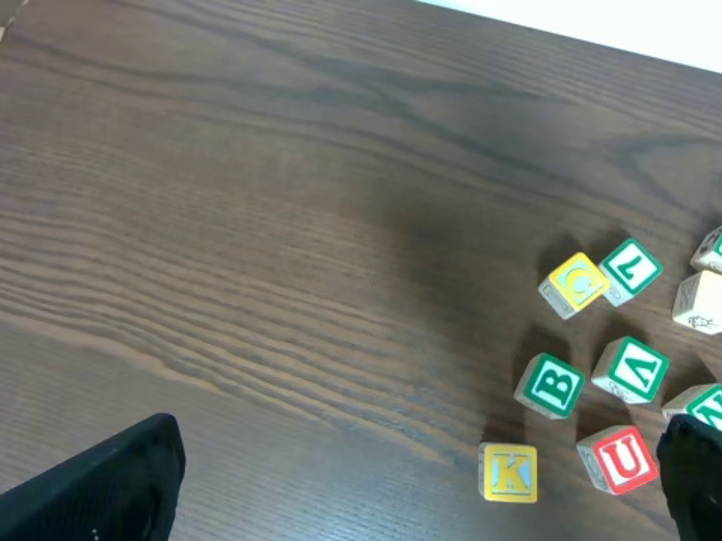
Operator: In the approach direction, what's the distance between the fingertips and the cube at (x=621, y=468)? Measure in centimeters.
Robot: 13 centimeters.
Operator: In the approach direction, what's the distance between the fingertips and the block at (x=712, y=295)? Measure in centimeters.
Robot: 20 centimeters.
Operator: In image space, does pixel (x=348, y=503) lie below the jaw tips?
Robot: Yes.
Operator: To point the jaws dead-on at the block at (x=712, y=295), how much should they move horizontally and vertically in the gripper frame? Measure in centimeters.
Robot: Right: 19 centimeters, down: 8 centimeters.
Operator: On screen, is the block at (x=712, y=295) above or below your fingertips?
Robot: Above.
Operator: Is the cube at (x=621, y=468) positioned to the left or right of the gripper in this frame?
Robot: Right.
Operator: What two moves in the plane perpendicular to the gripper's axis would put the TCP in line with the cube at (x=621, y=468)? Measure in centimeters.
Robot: Right: 12 centimeters, down: 15 centimeters.
